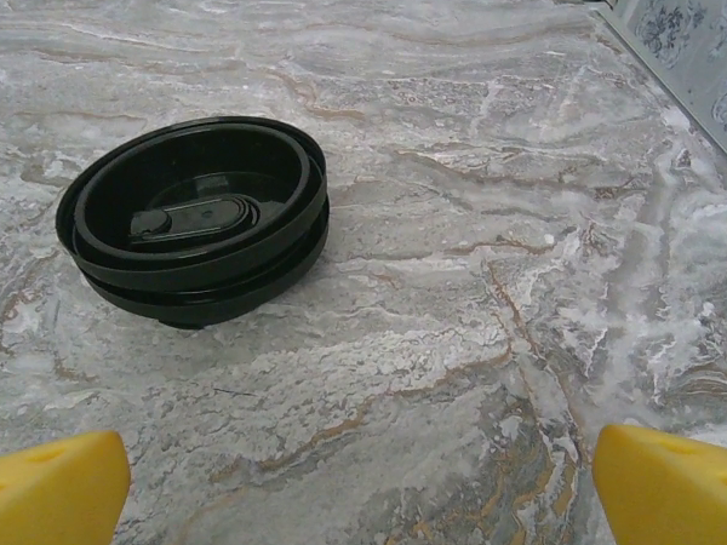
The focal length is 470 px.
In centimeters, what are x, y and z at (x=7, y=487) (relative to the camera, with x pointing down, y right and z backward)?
(3.2, -5.2, -6.8)

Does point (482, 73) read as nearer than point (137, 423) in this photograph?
No

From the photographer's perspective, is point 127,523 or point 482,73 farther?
point 482,73

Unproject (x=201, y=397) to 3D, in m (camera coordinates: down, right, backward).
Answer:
(0.041, -0.053, -0.153)

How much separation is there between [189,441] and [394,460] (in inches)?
2.50

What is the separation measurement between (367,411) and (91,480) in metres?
0.087

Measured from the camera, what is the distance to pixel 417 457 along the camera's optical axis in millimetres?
145

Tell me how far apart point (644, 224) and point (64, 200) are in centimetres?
23.0

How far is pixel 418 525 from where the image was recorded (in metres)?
0.134

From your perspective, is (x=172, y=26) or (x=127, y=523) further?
(x=172, y=26)

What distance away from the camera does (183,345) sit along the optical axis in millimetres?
164

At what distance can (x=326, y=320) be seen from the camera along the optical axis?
173 mm

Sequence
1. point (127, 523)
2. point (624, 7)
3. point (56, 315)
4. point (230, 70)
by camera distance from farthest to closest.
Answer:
point (624, 7)
point (230, 70)
point (56, 315)
point (127, 523)

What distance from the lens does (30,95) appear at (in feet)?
0.813

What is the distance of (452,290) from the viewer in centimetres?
18.3

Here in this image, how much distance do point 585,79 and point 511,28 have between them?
0.218 ft

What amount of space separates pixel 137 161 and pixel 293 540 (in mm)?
144

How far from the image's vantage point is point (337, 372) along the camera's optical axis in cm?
16.1

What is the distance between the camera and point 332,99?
0.254 metres

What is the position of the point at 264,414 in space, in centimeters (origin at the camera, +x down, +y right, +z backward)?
(4.6, -3.2, -15.1)

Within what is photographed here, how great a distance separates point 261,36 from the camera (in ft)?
0.958

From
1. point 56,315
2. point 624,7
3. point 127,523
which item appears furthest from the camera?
point 624,7

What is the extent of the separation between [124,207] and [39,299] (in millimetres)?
47
